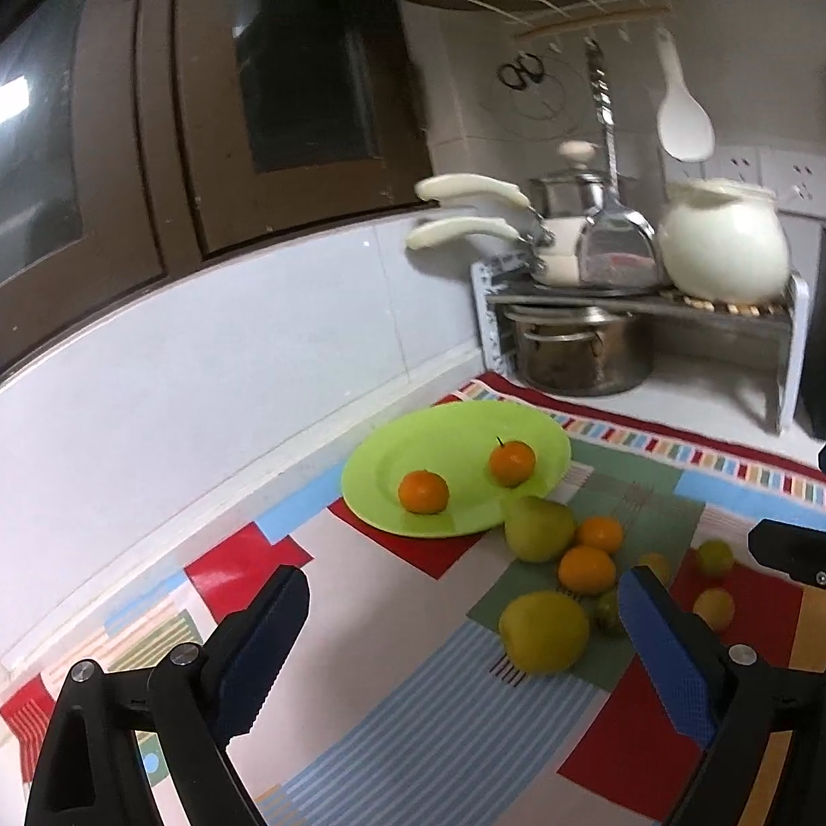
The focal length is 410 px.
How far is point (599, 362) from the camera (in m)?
0.461
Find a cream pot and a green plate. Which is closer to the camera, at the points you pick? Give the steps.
Cream pot: at (723, 243), depth ≈ 29.6 cm
Green plate: at (451, 440), depth ≈ 44.6 cm
Depths: 29.6 < 44.6
Closer: cream pot
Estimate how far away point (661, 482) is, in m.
0.338
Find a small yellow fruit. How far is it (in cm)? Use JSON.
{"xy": [715, 604], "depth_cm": 20.4}
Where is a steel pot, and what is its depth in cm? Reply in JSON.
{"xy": [585, 349], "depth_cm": 45.5}
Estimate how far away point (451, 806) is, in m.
0.154
